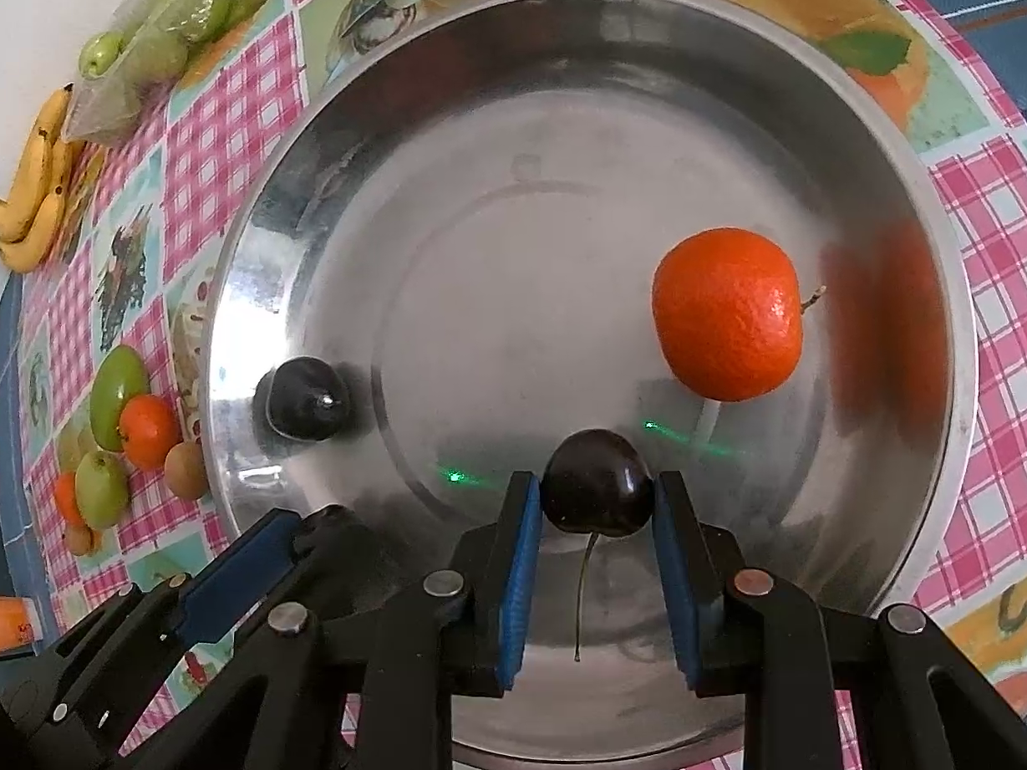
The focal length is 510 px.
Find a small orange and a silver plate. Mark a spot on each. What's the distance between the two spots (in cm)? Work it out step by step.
Small orange: pixel (726, 303), depth ≈ 10.4 cm
Silver plate: pixel (461, 227), depth ≈ 16.2 cm
Gap in the image plane ≈ 7.7 cm
Depth gap = 16.2 − 10.4 = 5.8 cm
Straight-line distance = √(gap in the image plane² + depth gap²) = √(7.7² + 5.8²) = 9.6 cm
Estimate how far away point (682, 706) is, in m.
0.108
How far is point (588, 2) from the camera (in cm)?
13.0
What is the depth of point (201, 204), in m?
0.206
